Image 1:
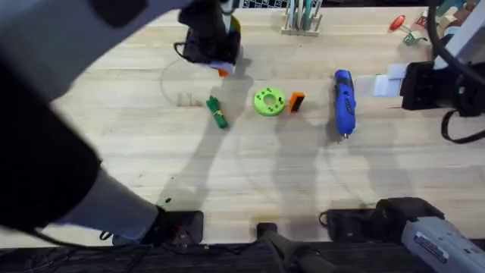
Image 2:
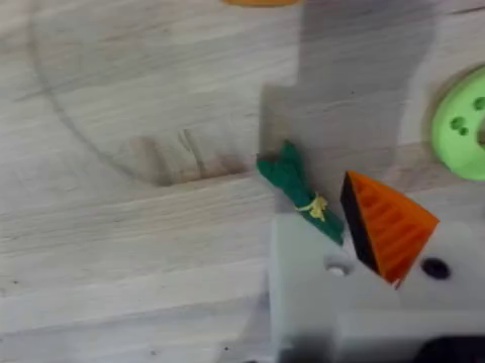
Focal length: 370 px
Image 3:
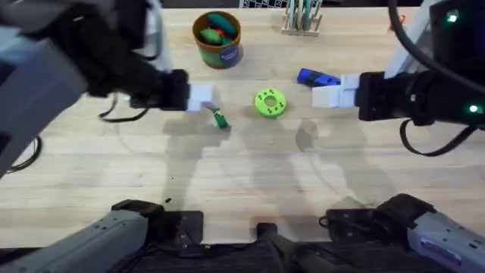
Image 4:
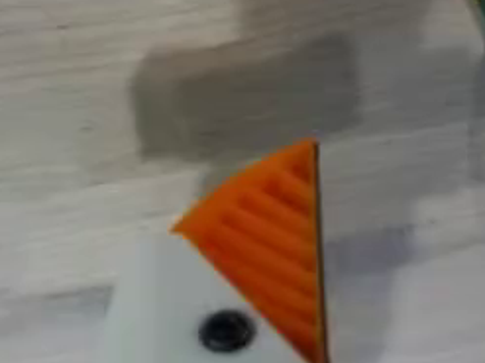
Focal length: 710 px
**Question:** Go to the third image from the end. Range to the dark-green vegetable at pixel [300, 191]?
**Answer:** Approximately 11.7 in

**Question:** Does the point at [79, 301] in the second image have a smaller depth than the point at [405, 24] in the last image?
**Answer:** No

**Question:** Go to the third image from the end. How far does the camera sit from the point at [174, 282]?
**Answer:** Approximately 14.0 in

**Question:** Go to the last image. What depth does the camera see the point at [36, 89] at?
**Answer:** Approximately 11.4 in

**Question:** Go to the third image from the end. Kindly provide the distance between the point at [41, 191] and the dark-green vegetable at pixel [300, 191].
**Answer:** Approximately 8.9 in

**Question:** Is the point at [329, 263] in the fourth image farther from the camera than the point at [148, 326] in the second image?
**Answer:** No

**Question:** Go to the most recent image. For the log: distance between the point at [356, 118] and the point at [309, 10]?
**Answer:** Approximately 1.9 in

